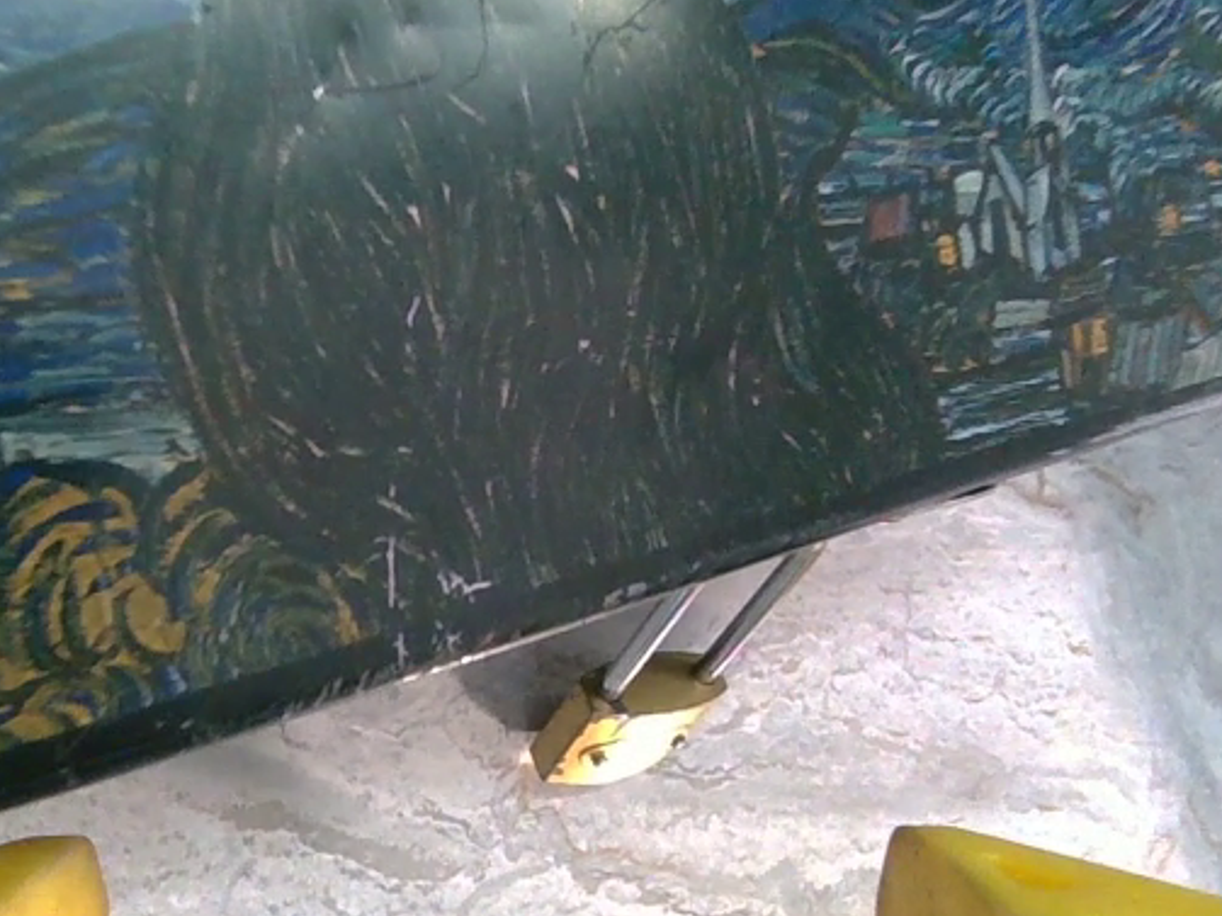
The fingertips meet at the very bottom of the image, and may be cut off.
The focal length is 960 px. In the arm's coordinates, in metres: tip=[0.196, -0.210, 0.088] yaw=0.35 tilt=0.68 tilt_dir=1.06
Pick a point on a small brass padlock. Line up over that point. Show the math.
Small brass padlock: pixel (628, 725)
Spot straight below the gripper: (251, 731)
Error right in the image ≈ 0.058 m
Error up in the image ≈ -0.001 m
Image right, in the arm's axes = (cos(yaw), sin(yaw)) = (cos(0.35), sin(0.35)) = (0.939, 0.343)
Image up, in the arm's axes = (-sin(yaw), cos(yaw)) = (-0.343, 0.939)
Move = error right · image right + error up · image up = 0.058 · (0.939, 0.343) + (-0.001) · (-0.343, 0.939) = (0.055, 0.019) m
New position = tip + move = (0.196, -0.210) + (0.055, 0.019) = (0.251, -0.191) m
Length of the move = √(0.055² + 0.019²) = 0.058 m
Lined up before the move (within 0.02 m)? 0.058 ≥ 0.02, so no
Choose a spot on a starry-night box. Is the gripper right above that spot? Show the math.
Starry-night box: pixel (292, 307)
Spot straight below the gripper: (251, 731)
Error right in the image ≈ -0.024 m (as if seen from straight overhead; perspective puts the point's pixel right of the landing spot)
Error up in the image ≈ 0.052 m
Image right, in the arm's axes = (cos(yaw), sin(yaw)) = (cos(0.35), sin(0.35)) = (0.939, 0.343)
Image up, in the arm's axes = (-sin(yaw), cos(yaw)) = (-0.343, 0.939)
Move = error right · image right + error up · image up = -0.024 · (0.939, 0.343) + 0.052 · (-0.343, 0.939) = (-0.040, 0.041) m
New position = tip + move = (0.196, -0.210) + (-0.040, 0.041) = (0.156, -0.169) m
Length of the move = √((-0.040)² + 0.041²) = 0.057 m
Lined up (within 0.02 m)? 0.057 ≥ 0.02, so no
